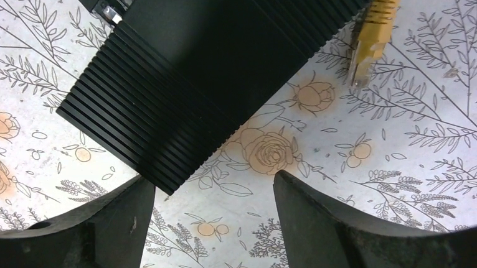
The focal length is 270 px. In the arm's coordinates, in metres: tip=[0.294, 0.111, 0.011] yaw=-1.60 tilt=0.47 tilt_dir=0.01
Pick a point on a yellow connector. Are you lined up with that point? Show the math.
Yellow connector: at (377, 26)
Spot straight below the gripper: (214, 167)
Gap right in the picture ≈ 0.073 m
Gap up in the picture ≈ 0.076 m
Picture right, in the arm's axes = (cos(yaw), sin(yaw)) = (cos(-1.60), sin(-1.60)) = (-0.029, -1.000)
Picture up, in the arm's axes = (-sin(yaw), cos(yaw)) = (1.000, -0.029)
Move = gap right · picture right + gap up · picture up = 0.073 · (-0.029, -1.000) + 0.076 · (1.000, -0.029) = (0.074, -0.075) m
Target = tip + move = (0.294, 0.111) + (0.074, -0.075) = (0.368, 0.036) m
Distance to move = √(0.074² + (-0.075)²) = 0.105 m
Lined up (within 0.02 m)? 0.105 ≥ 0.02, so no
